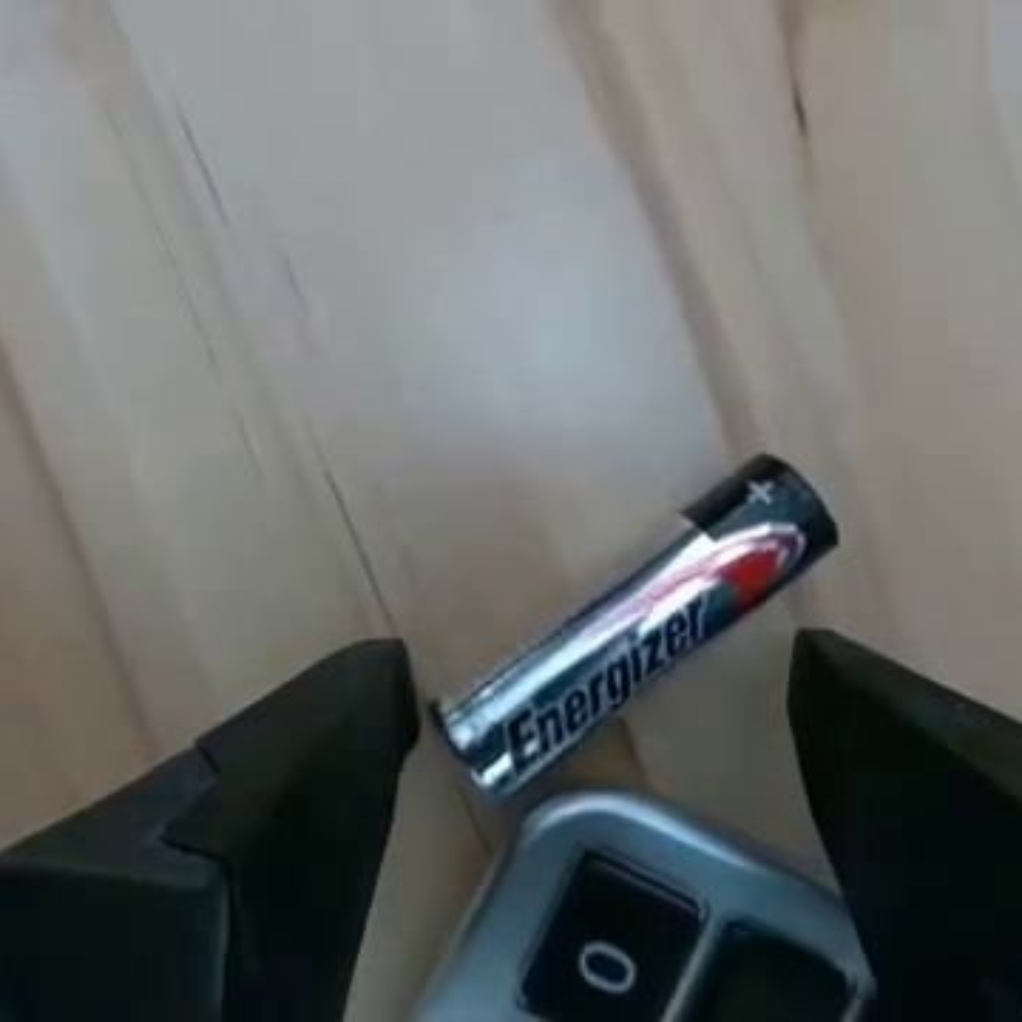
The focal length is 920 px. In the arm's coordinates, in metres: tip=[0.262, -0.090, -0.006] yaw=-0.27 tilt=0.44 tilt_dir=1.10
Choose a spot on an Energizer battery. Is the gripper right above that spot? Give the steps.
Energizer battery: pixel (643, 651)
Going straight down, the gripper lands at: (598, 670)
Gap right in the image ≈ 0.005 m
Gap up in the image ≈ 0.002 m
Image right, in the arm's axes = (cos(yaw), sin(yaw)) = (cos(-0.27), sin(-0.27)) = (0.964, -0.267)
Image up, in the arm's axes = (-sin(yaw), cos(yaw)) = (0.267, 0.964)
Move = gap right × image right + gap up × image up = 0.005 × (0.964, -0.267) + 0.002 × (0.267, 0.964) = (0.005, 0.001) m
Goal = tip + move = (0.262, -0.090) + (0.005, 0.001) = (0.267, -0.089) m
Distance to move = √(0.005² + 0.001²) = 0.005 m
Lined up (within 0.02 m)? 0.005 < 0.02, so yes
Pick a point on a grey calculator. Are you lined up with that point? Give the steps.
Grey calculator: pixel (623, 924)
Going straight down, the gripper lands at: (598, 670)
Gap right in the image ≈ 0.001 m
Gap up in the image ≈ -0.026 m
Image right, in the arm's axes = (cos(yaw), sin(yaw)) = (cos(-0.27), sin(-0.27)) = (0.964, -0.267)
Image up, in the arm's axes = (-sin(yaw), cos(yaw)) = (0.267, 0.964)
Move = gap right × image right + gap up × image up = 0.001 × (0.964, -0.267) + (-0.026) × (0.267, 0.964) = (-0.006, -0.025) m
Goal = tip + move = (0.262, -0.090) + (-0.006, -0.025) = (0.256, -0.115) m
Distance to move = √((-0.006)² + (-0.025)²) = 0.026 m
Lined up (within 0.02 m)? 0.026 ≥ 0.02, so no
